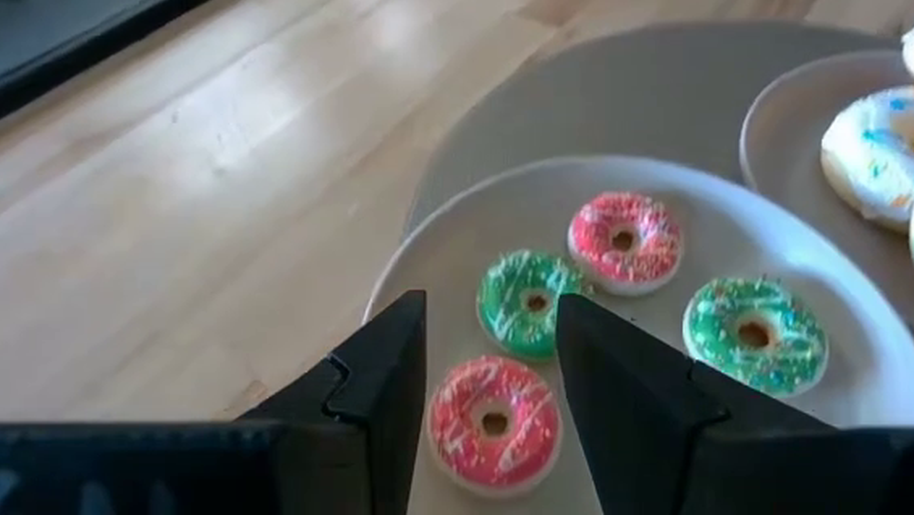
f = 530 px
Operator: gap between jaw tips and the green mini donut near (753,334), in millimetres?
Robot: It measures 153 millimetres.
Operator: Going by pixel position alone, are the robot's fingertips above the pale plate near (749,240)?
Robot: No.
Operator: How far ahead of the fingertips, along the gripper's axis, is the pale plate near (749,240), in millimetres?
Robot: 122 millimetres forward.
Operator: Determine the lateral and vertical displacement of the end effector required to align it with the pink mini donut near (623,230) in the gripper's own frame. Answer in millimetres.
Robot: Go 68 millimetres right and 28 millimetres down.
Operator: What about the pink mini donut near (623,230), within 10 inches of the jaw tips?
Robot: yes
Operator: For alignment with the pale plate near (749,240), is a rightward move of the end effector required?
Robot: yes
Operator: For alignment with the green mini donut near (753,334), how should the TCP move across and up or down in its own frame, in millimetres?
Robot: It's 111 millimetres right and 57 millimetres down.
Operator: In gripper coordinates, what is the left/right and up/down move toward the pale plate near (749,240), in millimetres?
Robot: The gripper should go 122 millimetres right and 29 millimetres down.
